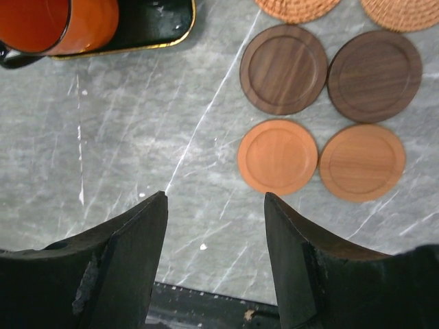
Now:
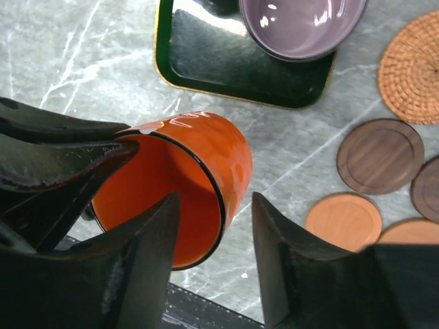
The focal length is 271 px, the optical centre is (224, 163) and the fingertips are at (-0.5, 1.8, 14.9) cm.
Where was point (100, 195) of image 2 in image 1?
out of view
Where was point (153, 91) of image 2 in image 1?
[52, 76]
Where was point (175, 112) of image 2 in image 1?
[78, 90]
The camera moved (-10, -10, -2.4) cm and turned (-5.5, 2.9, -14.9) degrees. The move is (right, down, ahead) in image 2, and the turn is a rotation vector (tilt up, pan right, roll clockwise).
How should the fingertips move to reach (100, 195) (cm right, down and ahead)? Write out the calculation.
Match in image 1: out of view, so can't triangulate
Depth by eye ≈ 16.9 cm
Right of the camera = (x − centre x) × depth / focal length = (100 − 224) × 16.9 / 271 = -7.7 cm
Down from the camera = (y − centre y) × depth / focal length = (195 − 163) × 16.9 / 271 = 2.0 cm
Offset = (right, down, depth) − fingertips = (-7.7, 2.0, 16.9) − (-0.5, 1.8, 14.9) = (-7.2, 0.2, 2.0) cm
Would the fingertips close on that exact spot? no
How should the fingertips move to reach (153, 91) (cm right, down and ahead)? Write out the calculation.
Match in image 1: (52, 76)
Lens distortion: small
With the camera's turn undone = (52, 76) rotated by (5.5, -2.9, 14.9) degrees = (58, -4)
Parallax in x = 58 − 153 = -95 px
Pixels from centre = 58 − 224 = -166 px
Depth = (focal length × move right − pixels from centre × move ahead) / parallax = (271 × (-10) − (-166) × (-2.4)) / (-95) = (-2710 − 398.4) / (-95) = -3108.4 / (-95) = 32.7 cm
Right of the camera = (x − centre x) × depth / focal length = (153 − 224) × 32.7 / 271 = -8.6 cm
Down from the camera = (y − centre y) × depth / focal length = (91 − 163) × 32.7 / 271 = -8.7 cm
Offset = (right, down, depth) − fingertips = (-8.6, -8.7, 32.7) − (-0.5, 1.8, 14.9) = (-8.1, -10.5, 17.8) cm
Would the fingertips close on that exact spot? no
